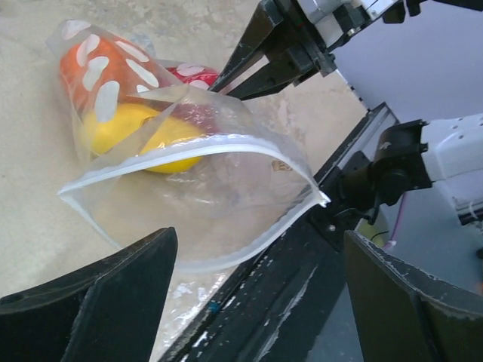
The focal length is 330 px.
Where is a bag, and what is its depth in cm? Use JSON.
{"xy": [192, 169], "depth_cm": 37.7}
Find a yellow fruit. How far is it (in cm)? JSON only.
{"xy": [103, 135], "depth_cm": 22.0}
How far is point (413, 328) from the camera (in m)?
0.074
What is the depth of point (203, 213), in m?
0.365
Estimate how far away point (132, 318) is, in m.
0.100
